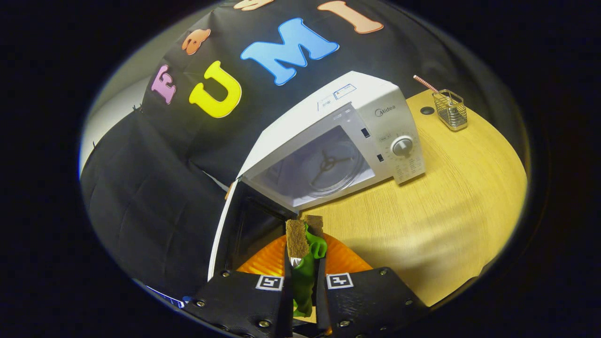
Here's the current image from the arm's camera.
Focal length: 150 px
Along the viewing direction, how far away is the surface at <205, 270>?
Along the camera's viewing axis, the surface at <205, 270> is 616 mm out.

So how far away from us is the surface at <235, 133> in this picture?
The camera is separated from the surface at <235, 133> by 747 mm.

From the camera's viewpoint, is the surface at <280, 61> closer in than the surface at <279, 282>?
nope

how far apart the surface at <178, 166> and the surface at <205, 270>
The actual distance between the surface at <178, 166> and the surface at <205, 270> is close to 800 mm.

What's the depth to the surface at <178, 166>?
The depth at the surface at <178, 166> is 780 mm.

